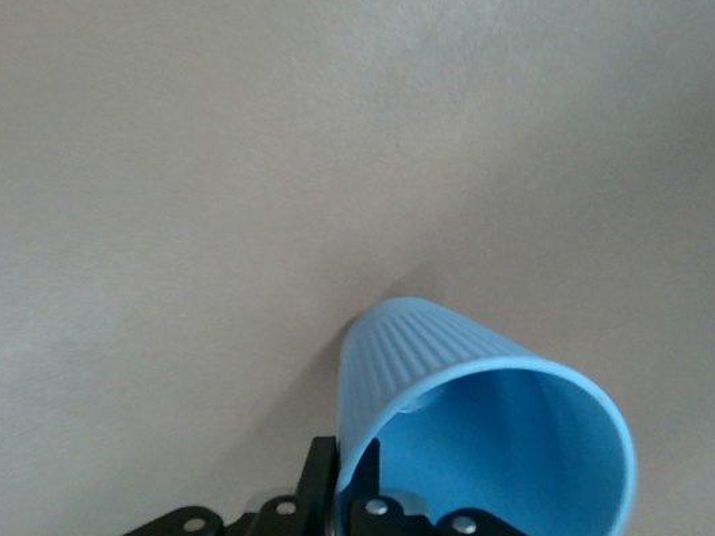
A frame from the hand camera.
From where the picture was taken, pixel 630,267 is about 255 mm away.
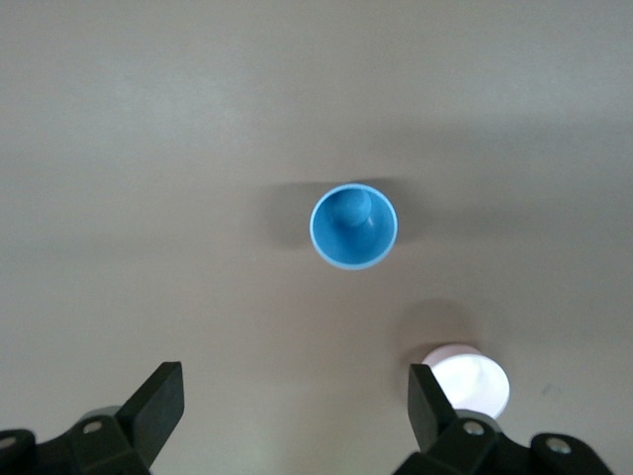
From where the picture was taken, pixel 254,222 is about 475 mm away.
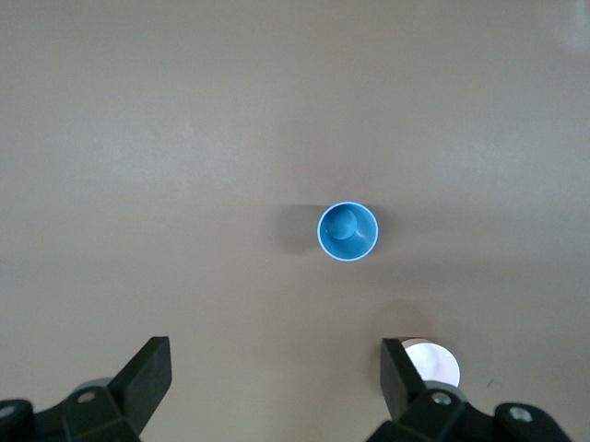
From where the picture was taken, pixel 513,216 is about 602 mm away.
